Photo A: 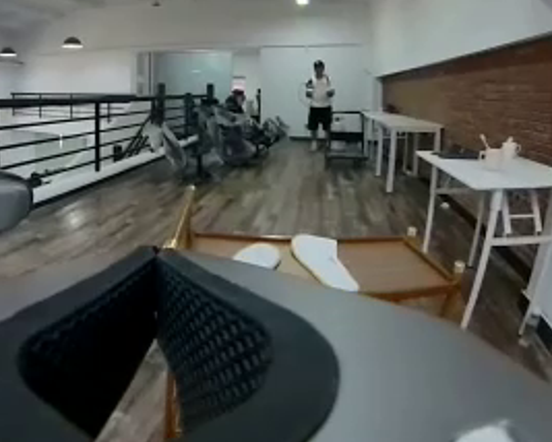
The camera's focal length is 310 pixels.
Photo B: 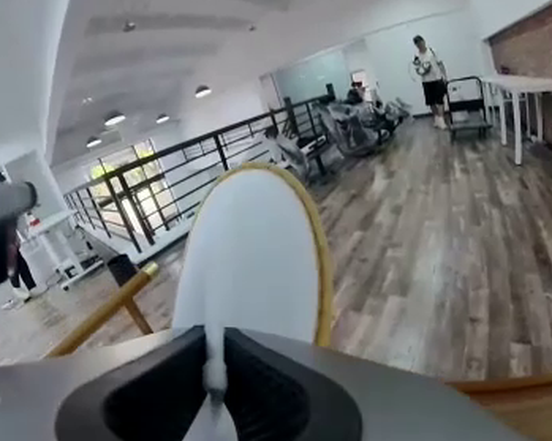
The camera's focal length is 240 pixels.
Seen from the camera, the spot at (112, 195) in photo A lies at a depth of two hundred ninety-four centimetres.
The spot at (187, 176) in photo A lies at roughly three hundred fifty-four centimetres from the camera.
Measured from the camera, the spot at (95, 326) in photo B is twenty-nine centimetres away.
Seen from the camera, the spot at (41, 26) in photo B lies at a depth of one hundred nineteen centimetres.
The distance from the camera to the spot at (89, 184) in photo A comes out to three hundred five centimetres.
